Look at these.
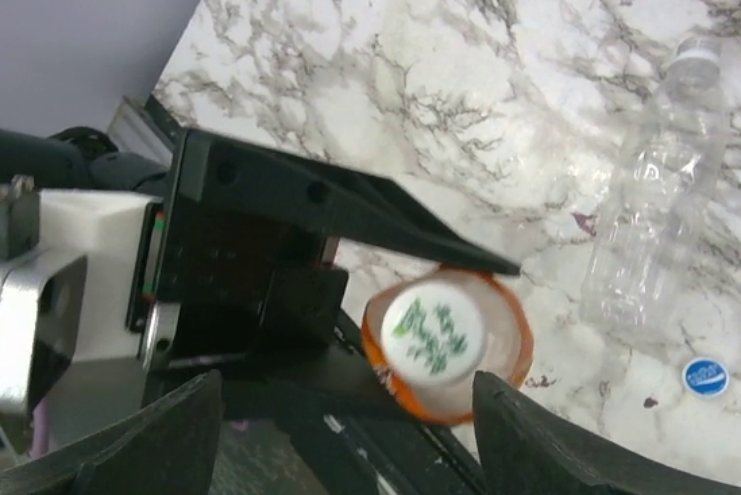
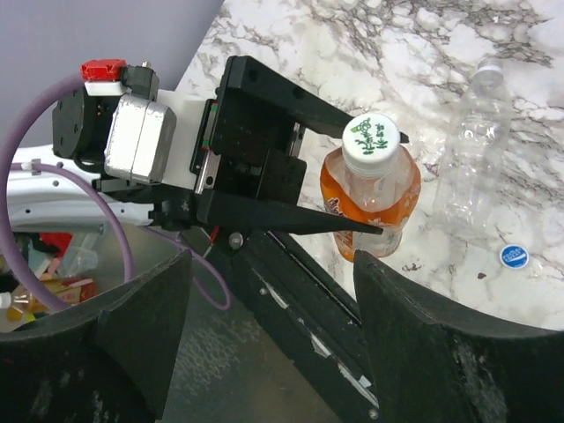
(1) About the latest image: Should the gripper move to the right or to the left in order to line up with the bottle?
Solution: right
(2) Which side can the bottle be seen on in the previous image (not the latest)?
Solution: right
